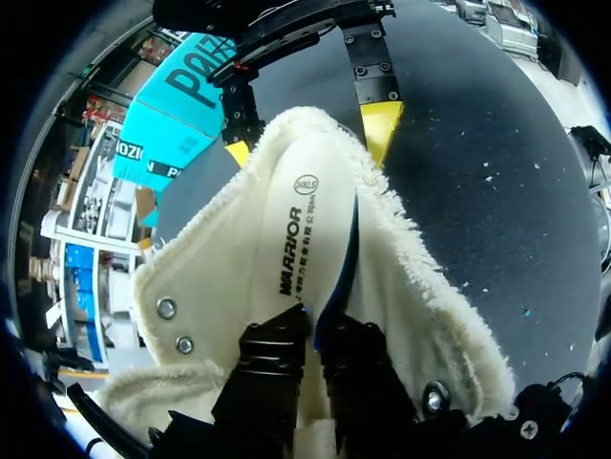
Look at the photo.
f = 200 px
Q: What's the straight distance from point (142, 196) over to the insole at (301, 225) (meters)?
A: 1.734 m.
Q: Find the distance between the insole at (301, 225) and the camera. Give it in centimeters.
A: 10.9 cm.
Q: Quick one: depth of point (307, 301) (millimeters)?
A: 104 mm.
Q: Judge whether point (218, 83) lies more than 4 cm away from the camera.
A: Yes.
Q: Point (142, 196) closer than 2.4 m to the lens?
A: Yes.
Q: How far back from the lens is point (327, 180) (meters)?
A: 0.109 m.
